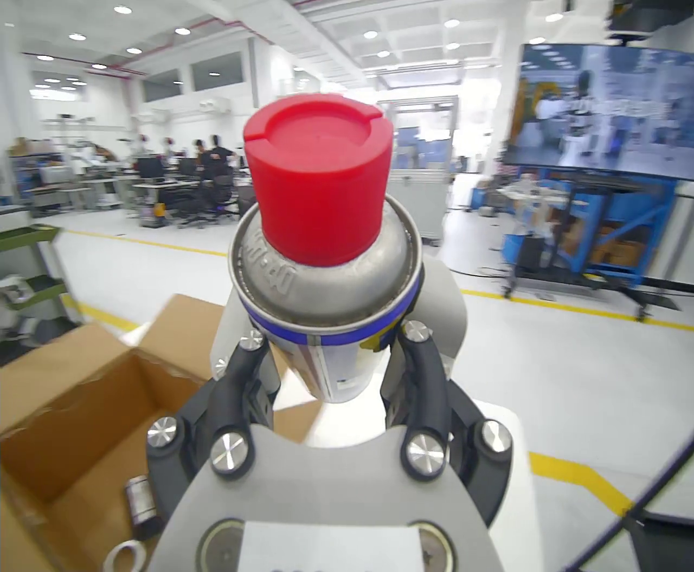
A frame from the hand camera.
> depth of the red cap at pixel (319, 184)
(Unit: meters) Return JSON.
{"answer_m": 0.05}
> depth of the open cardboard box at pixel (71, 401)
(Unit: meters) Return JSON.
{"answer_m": 0.36}
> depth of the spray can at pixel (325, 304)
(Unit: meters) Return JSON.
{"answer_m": 0.07}
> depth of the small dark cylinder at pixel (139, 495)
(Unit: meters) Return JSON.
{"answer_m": 0.33}
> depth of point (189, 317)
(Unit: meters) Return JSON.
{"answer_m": 0.46}
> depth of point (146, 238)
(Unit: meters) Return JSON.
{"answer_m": 3.28}
